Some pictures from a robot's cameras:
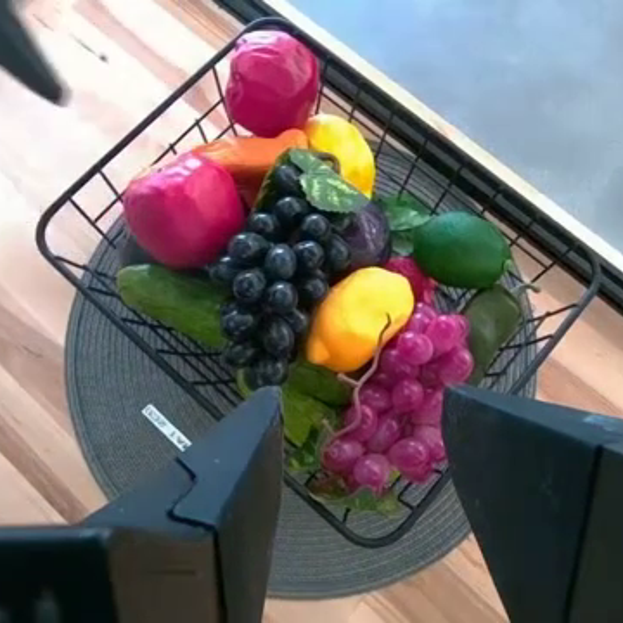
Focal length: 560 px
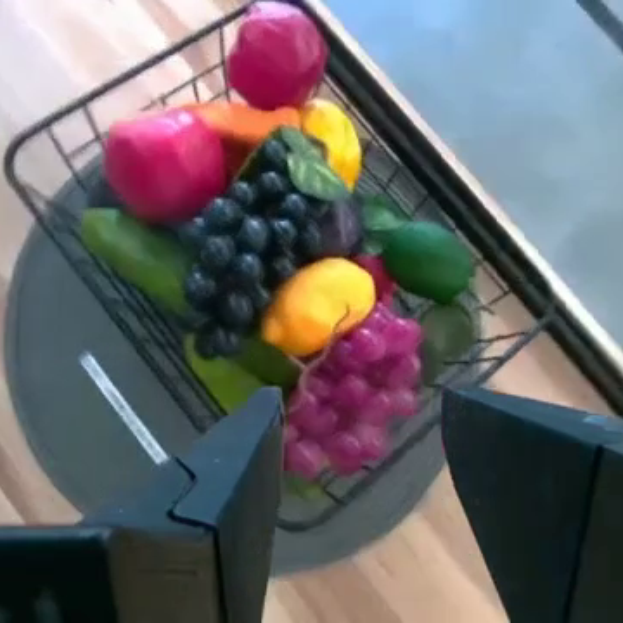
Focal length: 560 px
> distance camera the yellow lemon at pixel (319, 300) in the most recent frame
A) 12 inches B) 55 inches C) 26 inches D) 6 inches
A
